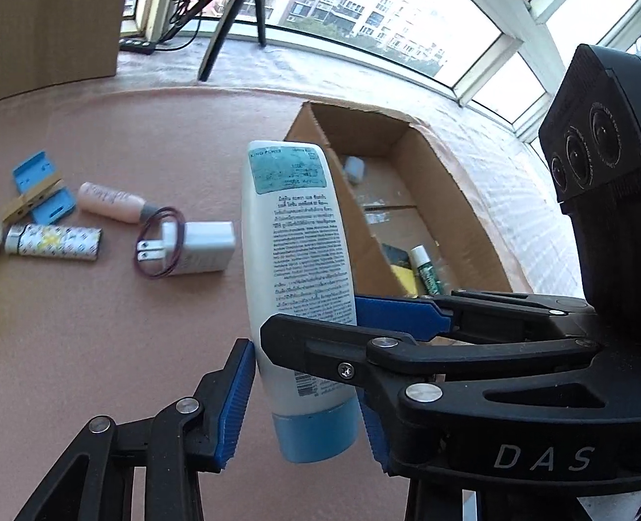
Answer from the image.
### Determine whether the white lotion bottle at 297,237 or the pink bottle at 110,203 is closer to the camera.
white lotion bottle

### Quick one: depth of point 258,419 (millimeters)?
189

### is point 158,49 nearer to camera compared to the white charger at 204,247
Nope

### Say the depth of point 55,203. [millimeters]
175

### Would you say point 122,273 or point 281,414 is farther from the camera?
point 122,273

